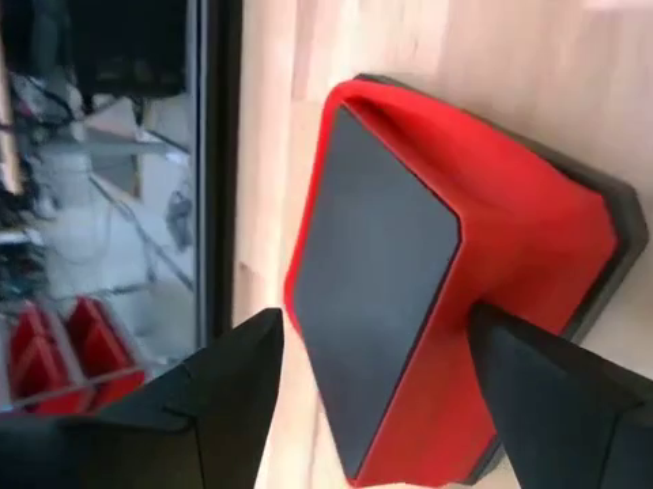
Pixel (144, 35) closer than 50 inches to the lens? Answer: no
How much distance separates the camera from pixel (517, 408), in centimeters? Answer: 8.2 centimeters
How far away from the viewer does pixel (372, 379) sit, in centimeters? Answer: 11.8 centimeters
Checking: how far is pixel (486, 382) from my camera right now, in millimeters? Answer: 94 millimeters
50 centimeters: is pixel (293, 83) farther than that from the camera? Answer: no
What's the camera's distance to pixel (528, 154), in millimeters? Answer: 106 millimeters
